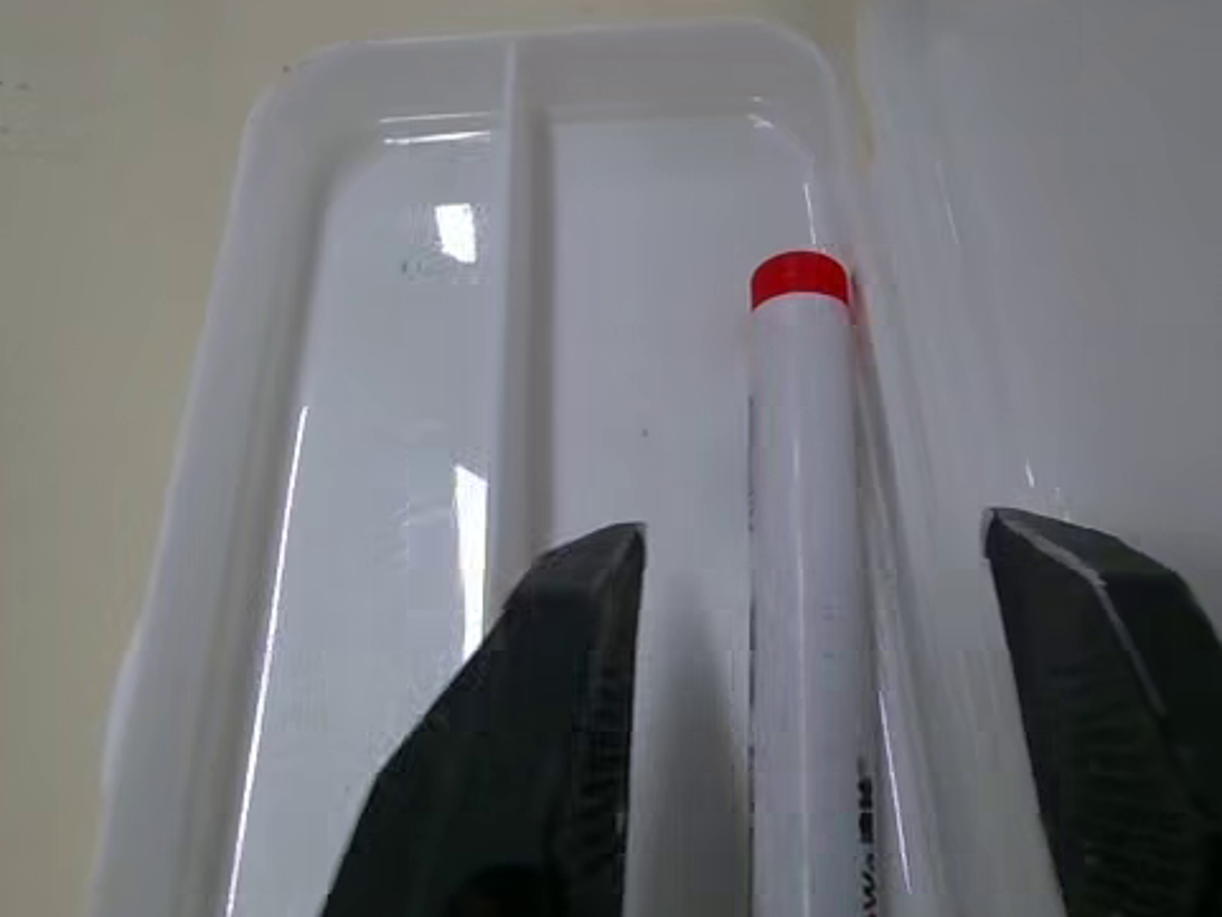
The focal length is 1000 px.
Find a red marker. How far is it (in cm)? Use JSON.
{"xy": [811, 499], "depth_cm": 11.4}
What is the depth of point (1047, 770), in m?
0.090
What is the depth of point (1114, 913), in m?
0.073
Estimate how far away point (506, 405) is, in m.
0.138
